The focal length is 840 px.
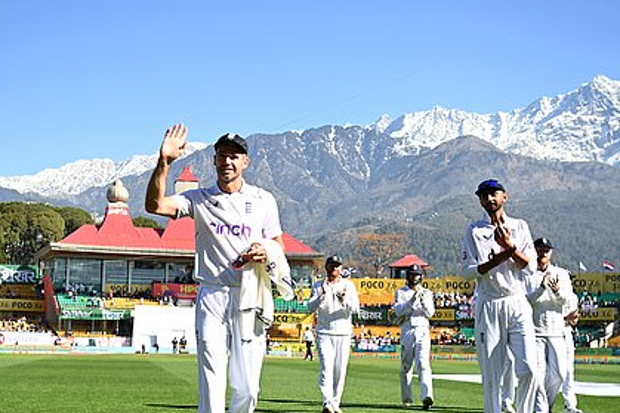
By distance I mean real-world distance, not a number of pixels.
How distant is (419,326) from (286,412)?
3.15m

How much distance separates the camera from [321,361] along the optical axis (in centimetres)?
1247

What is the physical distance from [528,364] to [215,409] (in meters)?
3.53

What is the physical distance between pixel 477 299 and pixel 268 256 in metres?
3.02

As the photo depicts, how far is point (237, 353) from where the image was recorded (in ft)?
20.2

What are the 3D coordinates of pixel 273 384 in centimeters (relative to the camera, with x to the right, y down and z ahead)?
(-91, 436, 2061)

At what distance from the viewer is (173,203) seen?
624 centimetres

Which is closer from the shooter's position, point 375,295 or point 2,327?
point 2,327

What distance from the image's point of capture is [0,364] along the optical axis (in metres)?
28.3

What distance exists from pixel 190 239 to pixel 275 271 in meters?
72.5

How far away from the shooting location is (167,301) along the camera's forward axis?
71.1m

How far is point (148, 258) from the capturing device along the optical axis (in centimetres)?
7699

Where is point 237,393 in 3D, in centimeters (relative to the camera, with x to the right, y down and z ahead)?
(-54, 139, 623)

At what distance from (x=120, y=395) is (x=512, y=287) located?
8901 millimetres

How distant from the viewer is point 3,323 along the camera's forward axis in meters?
68.1

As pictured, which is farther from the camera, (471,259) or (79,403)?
(79,403)

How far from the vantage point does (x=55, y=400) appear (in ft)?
43.4

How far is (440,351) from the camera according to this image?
59561 mm

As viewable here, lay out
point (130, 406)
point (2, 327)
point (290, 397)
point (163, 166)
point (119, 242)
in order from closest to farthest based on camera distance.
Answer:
1. point (163, 166)
2. point (130, 406)
3. point (290, 397)
4. point (2, 327)
5. point (119, 242)

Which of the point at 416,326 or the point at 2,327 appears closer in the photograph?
the point at 416,326

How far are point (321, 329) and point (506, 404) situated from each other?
290cm

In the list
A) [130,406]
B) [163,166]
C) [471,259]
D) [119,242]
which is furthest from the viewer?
[119,242]

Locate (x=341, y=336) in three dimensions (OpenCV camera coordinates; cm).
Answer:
(47, 199, 1293)
